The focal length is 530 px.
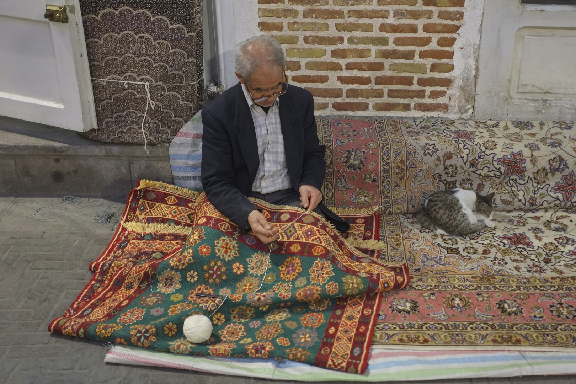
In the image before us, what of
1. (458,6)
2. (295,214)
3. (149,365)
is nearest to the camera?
(149,365)

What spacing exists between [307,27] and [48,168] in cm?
241

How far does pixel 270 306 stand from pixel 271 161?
909 mm

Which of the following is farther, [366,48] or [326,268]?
[366,48]

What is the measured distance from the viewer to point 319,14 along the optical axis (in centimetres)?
417

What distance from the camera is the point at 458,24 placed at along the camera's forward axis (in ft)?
13.6

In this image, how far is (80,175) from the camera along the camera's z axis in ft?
14.4

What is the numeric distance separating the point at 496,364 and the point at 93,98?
133 inches

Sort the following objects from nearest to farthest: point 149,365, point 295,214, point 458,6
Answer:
point 149,365
point 295,214
point 458,6

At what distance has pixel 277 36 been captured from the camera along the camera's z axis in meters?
4.27

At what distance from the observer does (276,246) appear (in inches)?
125

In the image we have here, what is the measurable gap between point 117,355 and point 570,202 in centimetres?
333

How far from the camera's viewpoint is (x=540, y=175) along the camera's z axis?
13.0ft

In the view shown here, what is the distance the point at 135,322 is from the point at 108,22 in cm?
226

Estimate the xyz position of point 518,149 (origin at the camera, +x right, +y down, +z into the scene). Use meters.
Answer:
(1.72, -0.32, 3.96)

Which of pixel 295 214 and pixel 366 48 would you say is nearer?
pixel 295 214

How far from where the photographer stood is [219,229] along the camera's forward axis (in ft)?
10.3

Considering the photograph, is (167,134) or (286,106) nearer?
(286,106)

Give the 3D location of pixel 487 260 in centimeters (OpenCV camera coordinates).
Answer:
(130, 45, 347)

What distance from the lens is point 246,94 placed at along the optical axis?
3.18 metres

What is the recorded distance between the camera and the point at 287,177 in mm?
3428

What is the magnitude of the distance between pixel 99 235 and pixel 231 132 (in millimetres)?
1428

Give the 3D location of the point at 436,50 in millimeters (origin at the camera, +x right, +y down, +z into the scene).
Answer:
(1184, -1128, 4234)
